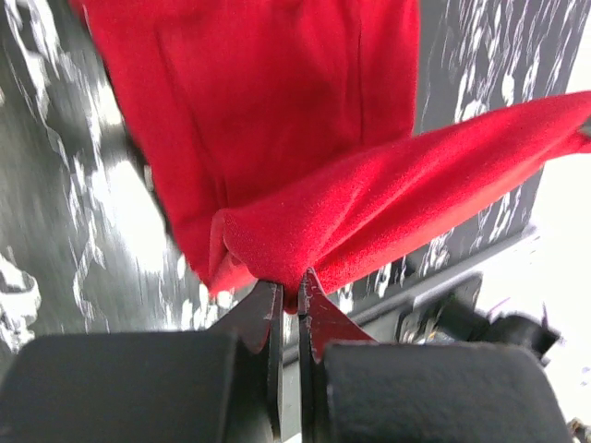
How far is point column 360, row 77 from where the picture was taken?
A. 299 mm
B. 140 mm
A
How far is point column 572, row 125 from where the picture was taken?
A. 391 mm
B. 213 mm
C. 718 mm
B
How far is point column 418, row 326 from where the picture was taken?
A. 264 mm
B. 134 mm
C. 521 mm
C
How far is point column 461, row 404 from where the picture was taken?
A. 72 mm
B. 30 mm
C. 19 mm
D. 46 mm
B
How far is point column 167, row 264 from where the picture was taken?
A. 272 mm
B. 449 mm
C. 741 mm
A
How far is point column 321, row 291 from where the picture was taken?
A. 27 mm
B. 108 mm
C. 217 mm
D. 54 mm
B
